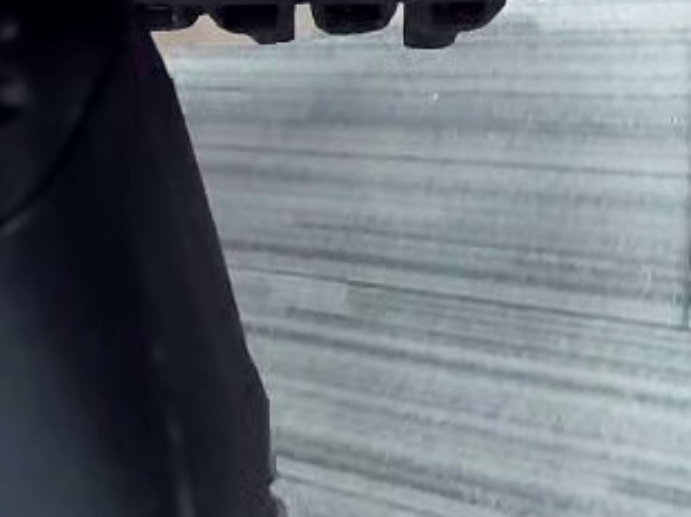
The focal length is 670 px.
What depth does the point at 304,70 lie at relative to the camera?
25.62 inches

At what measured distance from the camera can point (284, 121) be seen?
0.658 metres

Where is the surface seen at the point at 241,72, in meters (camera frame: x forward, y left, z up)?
(0.670, 0.105, 0.190)

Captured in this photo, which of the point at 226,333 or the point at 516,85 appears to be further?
the point at 516,85

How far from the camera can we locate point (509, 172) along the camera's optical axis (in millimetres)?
598

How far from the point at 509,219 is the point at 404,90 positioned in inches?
5.81

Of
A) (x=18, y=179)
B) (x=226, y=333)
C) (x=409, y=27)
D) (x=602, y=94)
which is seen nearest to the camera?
(x=18, y=179)

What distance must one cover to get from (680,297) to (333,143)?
30.7 centimetres

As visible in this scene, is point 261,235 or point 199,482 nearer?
point 199,482

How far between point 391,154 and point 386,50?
100 millimetres

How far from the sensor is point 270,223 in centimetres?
66.6

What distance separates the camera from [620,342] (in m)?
0.579

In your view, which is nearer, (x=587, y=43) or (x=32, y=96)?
(x=32, y=96)

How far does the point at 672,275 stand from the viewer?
566 mm

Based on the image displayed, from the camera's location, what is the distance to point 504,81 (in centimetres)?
59.5

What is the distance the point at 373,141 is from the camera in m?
0.633

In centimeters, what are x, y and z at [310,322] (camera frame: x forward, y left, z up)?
(65.6, 3.4, -6.0)

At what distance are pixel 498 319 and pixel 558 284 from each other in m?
0.057

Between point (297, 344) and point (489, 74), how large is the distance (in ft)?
0.998

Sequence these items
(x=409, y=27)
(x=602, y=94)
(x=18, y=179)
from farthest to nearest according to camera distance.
(x=602, y=94) → (x=409, y=27) → (x=18, y=179)

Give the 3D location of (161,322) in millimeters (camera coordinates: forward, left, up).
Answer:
(51, 14, -5)

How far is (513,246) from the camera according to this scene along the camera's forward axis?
599 millimetres
